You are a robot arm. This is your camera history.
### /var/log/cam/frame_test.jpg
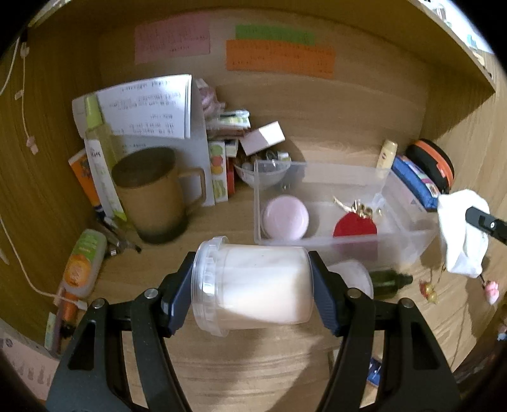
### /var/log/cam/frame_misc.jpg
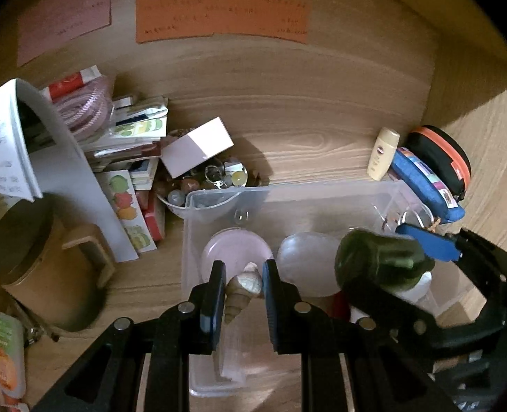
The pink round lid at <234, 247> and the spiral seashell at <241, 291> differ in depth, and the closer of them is the spiral seashell.
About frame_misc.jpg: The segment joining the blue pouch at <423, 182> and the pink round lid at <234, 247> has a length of 13 in.
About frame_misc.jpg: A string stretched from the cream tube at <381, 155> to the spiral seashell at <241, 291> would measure 14 in.
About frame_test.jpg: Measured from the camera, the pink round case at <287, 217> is 9 in away.
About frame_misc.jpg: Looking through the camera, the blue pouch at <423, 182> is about 11 in away.
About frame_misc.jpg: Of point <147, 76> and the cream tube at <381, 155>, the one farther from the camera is the cream tube at <381, 155>.
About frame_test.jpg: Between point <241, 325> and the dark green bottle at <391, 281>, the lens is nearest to point <241, 325>.
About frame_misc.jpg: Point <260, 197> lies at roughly 8 in from the camera.
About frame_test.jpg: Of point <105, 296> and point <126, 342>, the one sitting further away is point <105, 296>.
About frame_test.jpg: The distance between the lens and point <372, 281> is 7 in.
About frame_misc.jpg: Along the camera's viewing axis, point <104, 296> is 7 in out.
